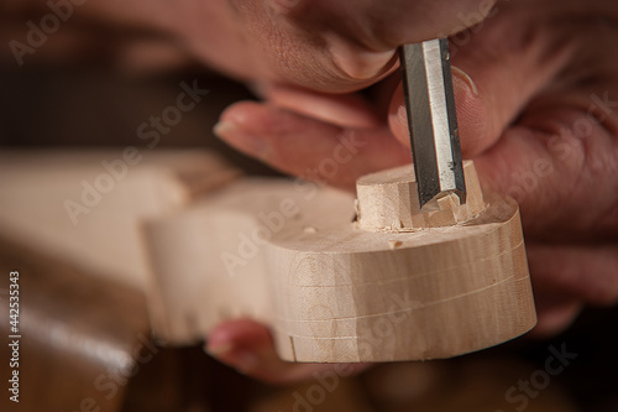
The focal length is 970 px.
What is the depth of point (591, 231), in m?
0.329
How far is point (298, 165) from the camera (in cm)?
29.3
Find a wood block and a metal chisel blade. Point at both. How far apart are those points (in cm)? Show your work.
Wood block: at (346, 270), depth ≈ 23.9 cm
Metal chisel blade: at (433, 119), depth ≈ 23.8 cm
Offset in the image plane ≈ 4.3 cm
Depth offset = 23.9 - 23.8 = 0.1 cm
Total distance = sqrt(offset in the image plane^2 + depth offset^2) = sqrt(4.3^2 + 0.1^2) = 4.3 cm
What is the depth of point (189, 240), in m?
0.339
